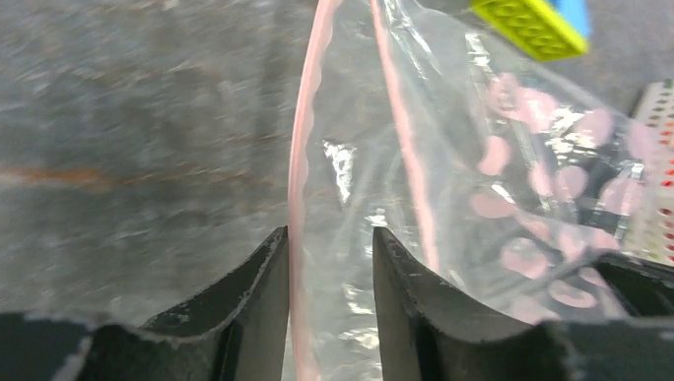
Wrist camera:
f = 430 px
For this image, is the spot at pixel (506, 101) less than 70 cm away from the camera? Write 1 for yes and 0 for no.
1
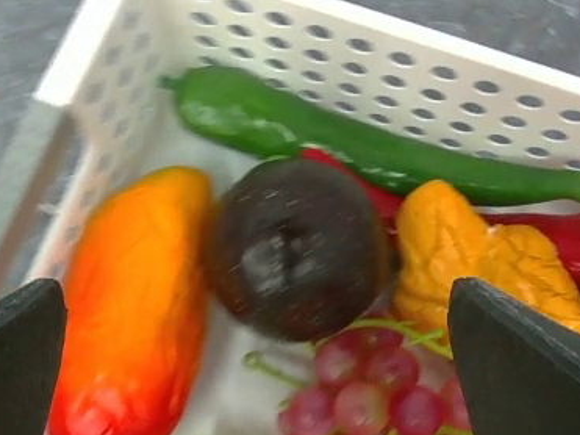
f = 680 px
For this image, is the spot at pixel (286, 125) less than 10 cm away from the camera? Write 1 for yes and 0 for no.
0
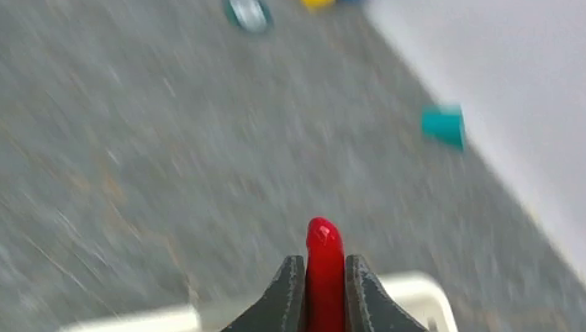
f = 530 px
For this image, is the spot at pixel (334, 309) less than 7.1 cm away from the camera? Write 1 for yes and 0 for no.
0
